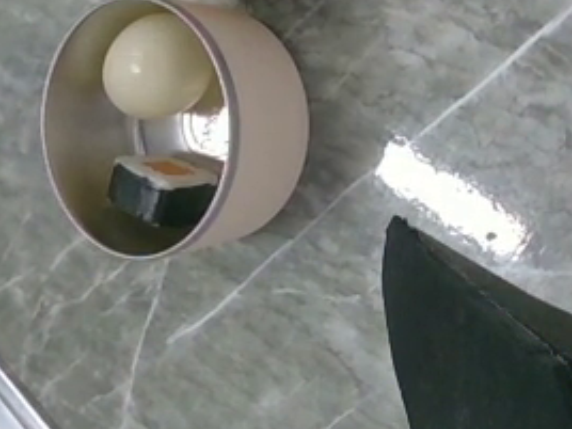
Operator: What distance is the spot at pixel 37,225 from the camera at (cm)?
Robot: That's 49.8 centimeters.
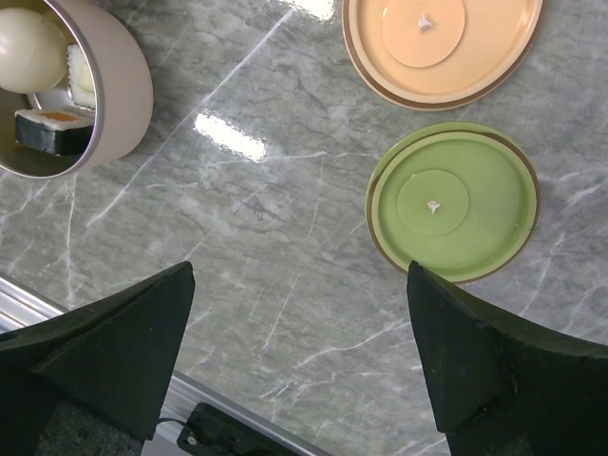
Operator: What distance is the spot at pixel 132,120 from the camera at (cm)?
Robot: That's 25.3 centimeters.
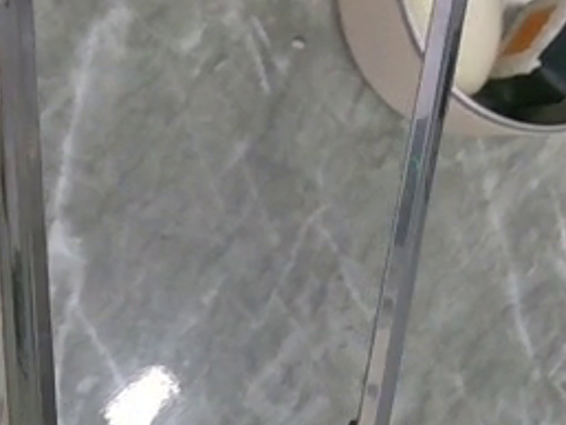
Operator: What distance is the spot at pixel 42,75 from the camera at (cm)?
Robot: That's 32.4 centimeters.
